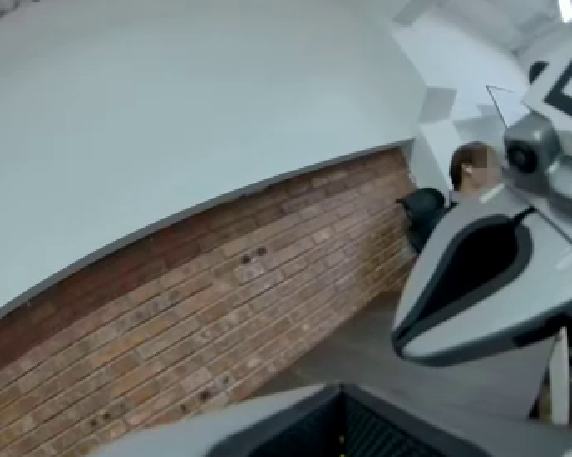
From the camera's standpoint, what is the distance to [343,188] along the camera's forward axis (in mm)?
1187

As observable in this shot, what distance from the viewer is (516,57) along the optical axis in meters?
3.397

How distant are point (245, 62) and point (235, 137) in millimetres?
376

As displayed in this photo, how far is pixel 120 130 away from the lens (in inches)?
30.01

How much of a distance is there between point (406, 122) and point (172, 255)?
1332 millimetres

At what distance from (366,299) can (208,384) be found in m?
0.757

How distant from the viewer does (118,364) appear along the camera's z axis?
714 millimetres

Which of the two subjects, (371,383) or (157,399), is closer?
(371,383)

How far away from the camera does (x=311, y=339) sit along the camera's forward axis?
0.954 m

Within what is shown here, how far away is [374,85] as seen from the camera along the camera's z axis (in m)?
1.236

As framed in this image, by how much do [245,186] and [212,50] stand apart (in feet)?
2.020

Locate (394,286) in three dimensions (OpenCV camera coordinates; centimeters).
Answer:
(54.6, 28.9, 116.0)

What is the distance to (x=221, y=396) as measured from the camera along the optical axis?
78.8 centimetres

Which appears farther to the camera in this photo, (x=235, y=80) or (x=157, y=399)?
(x=235, y=80)

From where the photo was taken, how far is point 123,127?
2.520 ft

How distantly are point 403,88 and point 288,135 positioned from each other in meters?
0.795

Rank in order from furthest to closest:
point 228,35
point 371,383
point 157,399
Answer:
1. point 228,35
2. point 157,399
3. point 371,383

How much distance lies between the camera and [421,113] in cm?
121.9

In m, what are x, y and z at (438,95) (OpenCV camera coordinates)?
(0.824, -0.785, 1.198)

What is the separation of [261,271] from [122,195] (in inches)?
21.39

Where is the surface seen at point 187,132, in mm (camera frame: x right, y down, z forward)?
(-340, -330, 837)

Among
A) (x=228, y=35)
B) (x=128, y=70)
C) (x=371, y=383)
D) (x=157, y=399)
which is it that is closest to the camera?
(x=371, y=383)

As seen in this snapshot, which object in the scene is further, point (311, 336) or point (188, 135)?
point (311, 336)
